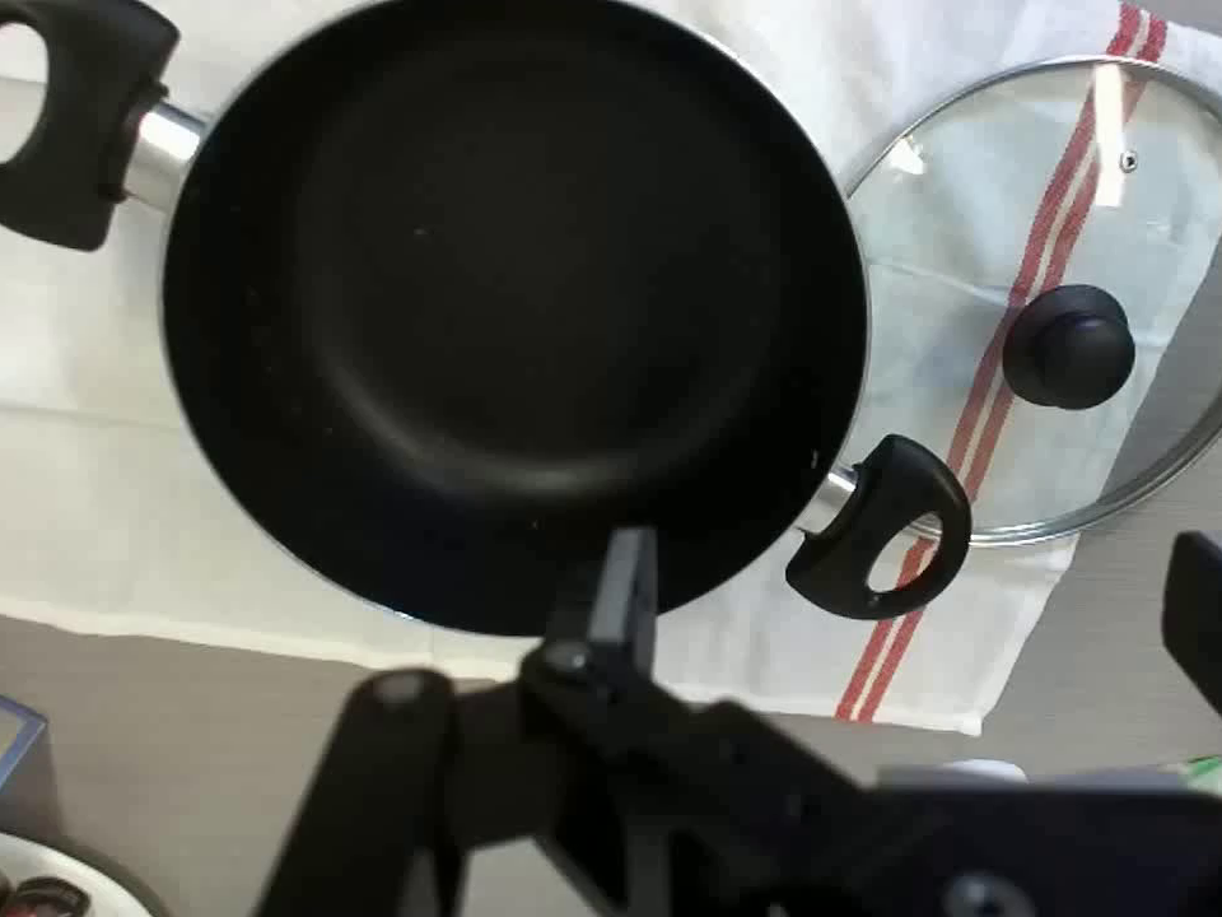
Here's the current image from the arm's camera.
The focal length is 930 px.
**Question:** If the robot picked up the black knob, which way would it have to carry it in the image to reach the lid, down or up?
**Answer:** Up.

**Question:** Quick check: is the black knob narrow enough for fingers that open to 2.7cm?
**Answer:** No.

